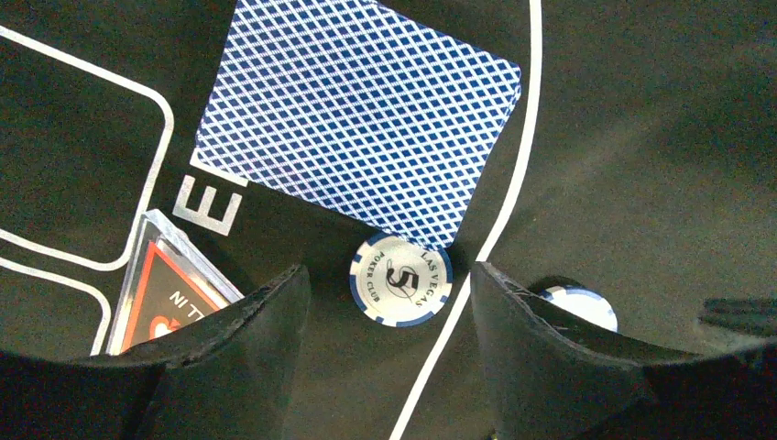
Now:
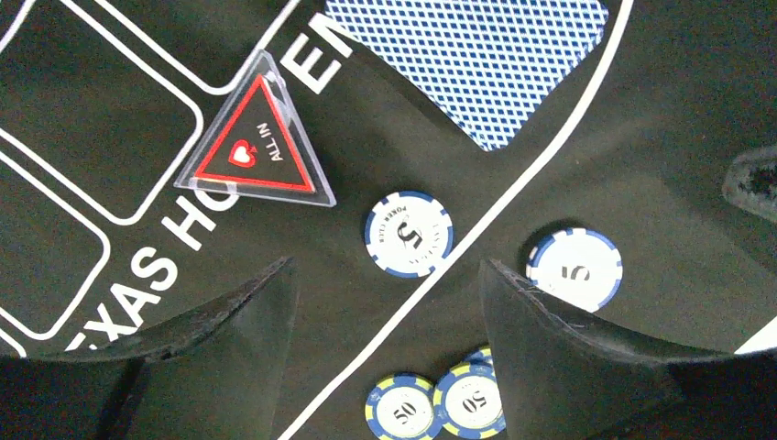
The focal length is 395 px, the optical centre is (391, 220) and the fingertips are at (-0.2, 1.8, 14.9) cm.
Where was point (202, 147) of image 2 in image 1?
[115, 337]
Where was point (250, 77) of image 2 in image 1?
[142, 244]
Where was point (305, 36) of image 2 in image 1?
[191, 177]
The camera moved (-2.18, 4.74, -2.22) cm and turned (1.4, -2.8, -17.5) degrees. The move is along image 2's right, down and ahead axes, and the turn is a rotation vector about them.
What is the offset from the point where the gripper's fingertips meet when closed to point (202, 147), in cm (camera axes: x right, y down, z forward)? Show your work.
In image 1: (115, 337)
Lens distortion: small
With the camera's turn undone = (115, 337) rotated by (-1.4, 2.8, 17.5) degrees = (119, 260)
Shift in y = 260 − 147 = 113 px
Pixels from centre = 260 − 220 = 40 px
Depth = (focal length × move down − pixels from centre × move ahead) ÷ shift = (395 × 4.74 − 40 × (-2.22)) ÷ 113 = (1872.3 − (-88.8)) ÷ 113 = 1961.1 ÷ 113 = 17.4 cm
Right of the camera = (x − centre x) × depth ÷ focal length = (202 − 391) × 17.4 ÷ 395 = -8.3 cm
Down from the camera = (y − centre y) × depth ÷ focal length = (147 − 220) × 17.4 ÷ 395 = -3.2 cm
Offset = (right, down, depth) − fingertips = (-8.3, -3.2, 17.4) − (-0.2, 1.8, 14.9) = (-8.1, -5.0, 2.5) cm
Is that point where the fingertips would close? no
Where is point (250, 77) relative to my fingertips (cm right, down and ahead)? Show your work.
In image 1: (142, 244)
Lens distortion: small
With the camera's turn undone = (142, 244) rotated by (-1.4, 2.8, 17.5) degrees = (171, 182)
Shift in y = 182 − 77 = 105 px
Pixels from centre = 182 − 220 = -38 px
Depth = (focal length × move down − pixels from centre × move ahead) ÷ shift = (395 × 4.74 − (-38) × (-2.22)) ÷ 105 = (1872.3 − 84.36) ÷ 105 = 1787.94 ÷ 105 = 17.0 cm
Right of the camera = (x − centre x) × depth ÷ focal length = (250 − 391) × 17.0 ÷ 395 = -6.1 cm
Down from the camera = (y − centre y) × depth ÷ focal length = (77 − 220) × 17.0 ÷ 395 = -6.2 cm
Offset = (right, down, depth) − fingertips = (-6.1, -6.2, 17.0) − (-0.2, 1.8, 14.9) = (-5.9, -8.0, 2.1) cm
Is that point where the fingertips would close? no
